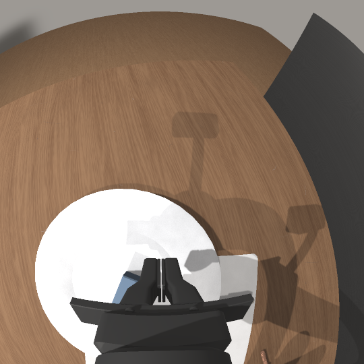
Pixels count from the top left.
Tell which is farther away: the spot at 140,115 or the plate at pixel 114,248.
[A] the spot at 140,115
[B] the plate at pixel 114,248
[A]
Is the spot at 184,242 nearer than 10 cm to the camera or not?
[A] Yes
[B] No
[B]
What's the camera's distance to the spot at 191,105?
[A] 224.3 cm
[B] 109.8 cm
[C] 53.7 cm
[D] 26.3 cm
[D]
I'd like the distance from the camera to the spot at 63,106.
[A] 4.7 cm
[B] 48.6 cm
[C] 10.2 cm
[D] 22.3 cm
[D]
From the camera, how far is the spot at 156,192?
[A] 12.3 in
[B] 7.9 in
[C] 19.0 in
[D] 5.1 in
[B]
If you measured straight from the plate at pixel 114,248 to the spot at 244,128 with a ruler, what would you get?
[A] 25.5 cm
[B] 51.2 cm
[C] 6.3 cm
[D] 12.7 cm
[A]
